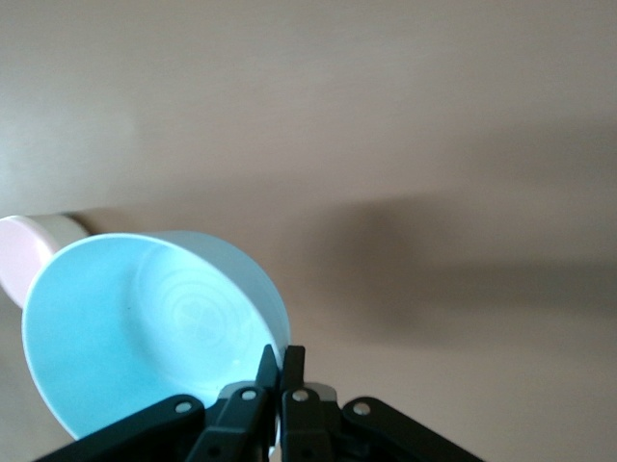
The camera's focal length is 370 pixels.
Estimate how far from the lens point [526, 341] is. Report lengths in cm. 25.9 cm.
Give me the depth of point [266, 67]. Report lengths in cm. 27.0 cm.
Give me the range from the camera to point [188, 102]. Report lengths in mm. 306 mm.
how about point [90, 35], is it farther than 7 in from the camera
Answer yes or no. Yes.
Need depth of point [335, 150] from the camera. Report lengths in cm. 27.0 cm.
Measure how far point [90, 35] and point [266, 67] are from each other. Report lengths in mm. 178 mm.
